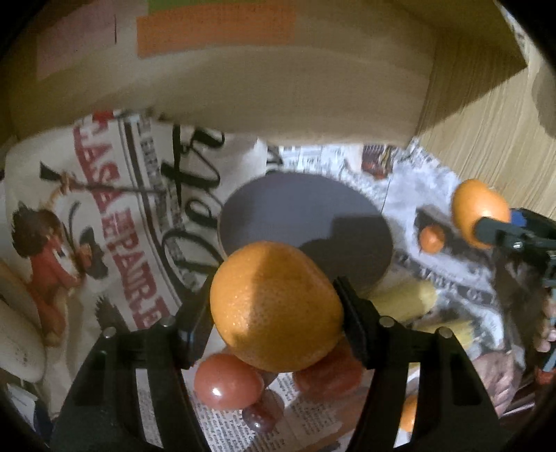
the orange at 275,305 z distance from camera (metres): 0.077
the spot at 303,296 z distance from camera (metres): 0.081
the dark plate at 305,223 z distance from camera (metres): 0.253
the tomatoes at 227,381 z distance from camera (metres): 0.102
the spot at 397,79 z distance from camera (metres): 0.285
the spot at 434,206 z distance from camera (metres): 0.304
